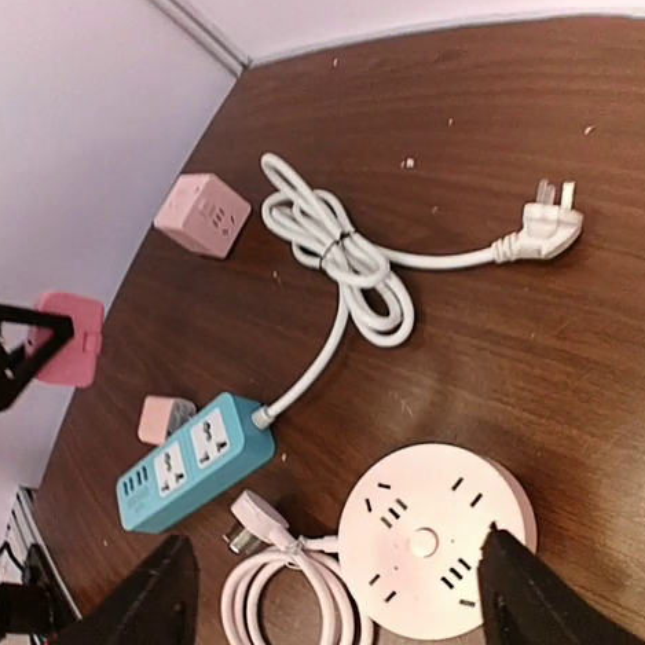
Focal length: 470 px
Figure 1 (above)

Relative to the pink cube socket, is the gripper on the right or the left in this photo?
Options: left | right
right
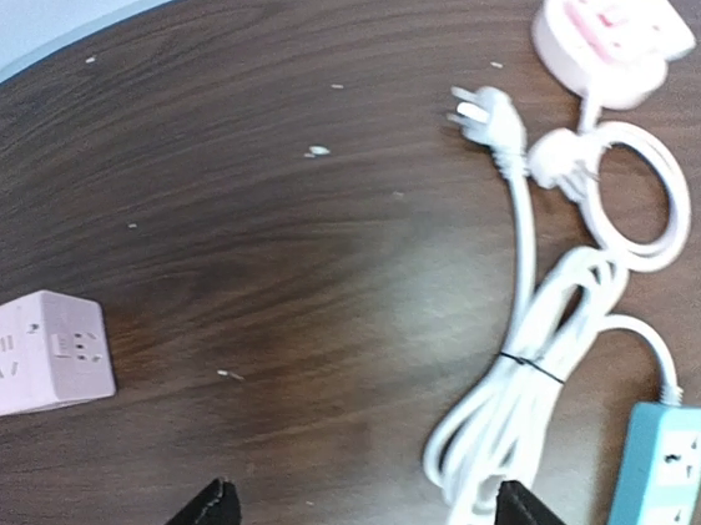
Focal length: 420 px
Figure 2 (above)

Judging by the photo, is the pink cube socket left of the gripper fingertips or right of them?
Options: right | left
left
